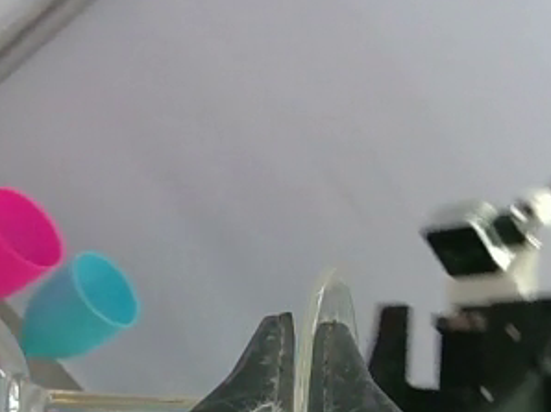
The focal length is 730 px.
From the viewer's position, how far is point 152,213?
832 millimetres

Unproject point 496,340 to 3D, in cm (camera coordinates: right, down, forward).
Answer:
(12.1, 7.4, 38.8)

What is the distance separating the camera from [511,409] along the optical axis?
33.5 cm

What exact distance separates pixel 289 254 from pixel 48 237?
0.276 metres

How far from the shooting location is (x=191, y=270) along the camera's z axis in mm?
842

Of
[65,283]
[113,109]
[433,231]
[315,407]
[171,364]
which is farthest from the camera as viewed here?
[171,364]

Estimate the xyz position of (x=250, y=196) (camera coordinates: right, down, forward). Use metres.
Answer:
(-0.027, -0.009, 0.813)

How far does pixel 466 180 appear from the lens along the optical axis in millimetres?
780

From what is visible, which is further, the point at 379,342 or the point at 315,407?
the point at 379,342

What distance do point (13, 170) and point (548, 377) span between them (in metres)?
0.665

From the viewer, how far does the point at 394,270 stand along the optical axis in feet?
2.672

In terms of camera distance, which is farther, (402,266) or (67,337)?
(402,266)

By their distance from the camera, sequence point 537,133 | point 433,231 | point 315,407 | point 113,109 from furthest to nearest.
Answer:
point 113,109
point 537,133
point 433,231
point 315,407

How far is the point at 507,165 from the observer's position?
770 mm

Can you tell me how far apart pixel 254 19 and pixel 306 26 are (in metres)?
0.054

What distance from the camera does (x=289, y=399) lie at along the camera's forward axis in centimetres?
9.7

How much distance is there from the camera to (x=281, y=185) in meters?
0.806

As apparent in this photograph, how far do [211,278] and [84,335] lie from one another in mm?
219

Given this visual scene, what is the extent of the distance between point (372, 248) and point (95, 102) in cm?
34.6

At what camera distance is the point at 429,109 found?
30.18 inches

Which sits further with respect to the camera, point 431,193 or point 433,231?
point 431,193

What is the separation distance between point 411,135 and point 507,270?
380mm

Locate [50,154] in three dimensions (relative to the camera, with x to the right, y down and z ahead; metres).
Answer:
(-0.251, -0.057, 0.828)
